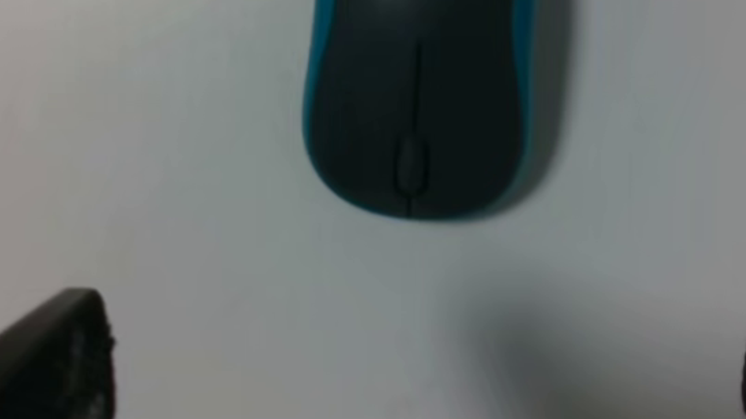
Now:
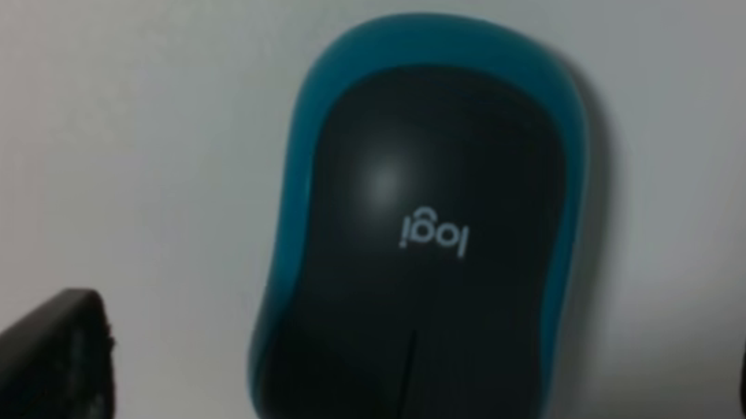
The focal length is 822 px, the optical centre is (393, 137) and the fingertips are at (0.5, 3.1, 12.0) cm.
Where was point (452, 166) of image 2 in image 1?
out of view
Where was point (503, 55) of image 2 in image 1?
out of view
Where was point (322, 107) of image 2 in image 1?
out of view
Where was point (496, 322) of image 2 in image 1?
[477, 29]
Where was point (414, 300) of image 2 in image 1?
[415, 15]
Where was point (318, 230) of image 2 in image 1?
out of view
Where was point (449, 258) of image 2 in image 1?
out of view
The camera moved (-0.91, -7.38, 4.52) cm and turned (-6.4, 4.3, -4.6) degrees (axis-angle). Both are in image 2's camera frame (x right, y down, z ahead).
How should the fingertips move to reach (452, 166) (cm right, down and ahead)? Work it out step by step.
Match in image 1: out of view, so can't triangulate
Estimated depth ≈ 13.1 cm
Right of the camera = (x - centre x) · depth / focal length = (452 - 393) · 13.1 / 822 = 0.9 cm
Down from the camera = (y - centre y) · depth / focal length = (166 - 137) · 13.1 / 822 = 0.5 cm
From the fingertips = (right, down, depth) - fingertips = (0.9, 0.5, 13.1) - (0.5, 3.1, 12.0) = (0.4, -2.6, 1.1) cm
Would closing now pinch that exact spot? no
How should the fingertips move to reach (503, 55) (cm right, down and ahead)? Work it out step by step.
Match in image 1: out of view, so can't triangulate
Estimated depth ≈ 14.0 cm
Right of the camera = (x - centre x) · depth / focal length = (503 - 393) · 14.0 / 822 = 1.9 cm
Down from the camera = (y - centre y) · depth / focal length = (55 - 137) · 14.0 / 822 = -1.4 cm
From the fingertips = (right, down, depth) - fingertips = (1.9, -1.4, 14.0) - (0.5, 3.1, 12.0) = (1.4, -4.5, 2.0) cm
Would closing now pinch that exact spot? no
